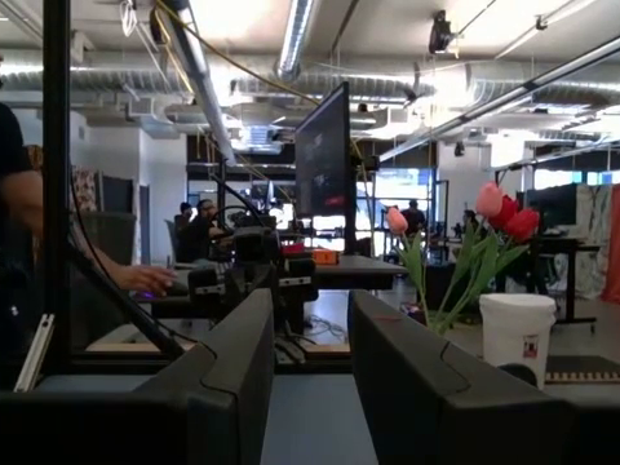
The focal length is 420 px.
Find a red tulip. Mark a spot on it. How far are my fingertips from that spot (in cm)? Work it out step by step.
Where the fingertips would meet: at (314, 306), depth ≈ 10.9 cm
Red tulip: at (521, 226), depth ≈ 57.0 cm
Forward = object depth - fingertip depth = 57.0 - 10.9 = 46.1 cm
Right of the fingertips ≈ 32.8 cm
Down from the fingertips ≈ -3.0 cm
Distance = √(forward² + right² + down²) = √(46.1² + 32.8² + (-3.0)²) = 56.7 cm
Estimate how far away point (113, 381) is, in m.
0.703
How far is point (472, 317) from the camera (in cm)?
445.9
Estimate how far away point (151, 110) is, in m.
5.427
